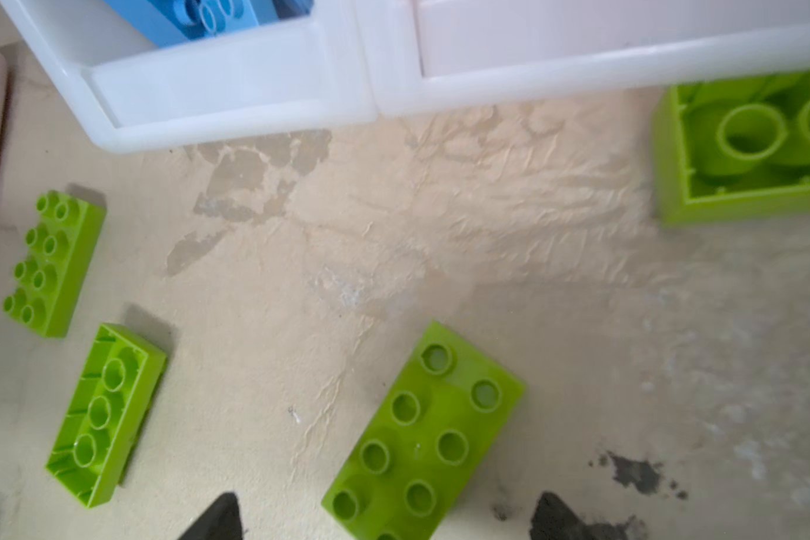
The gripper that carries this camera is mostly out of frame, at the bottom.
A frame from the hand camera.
Measured from the camera, the studs-up green lego @ (422,449) is 4.4 inches away.
To reach the studs-up green lego @ (422,449), the hand has to go right.
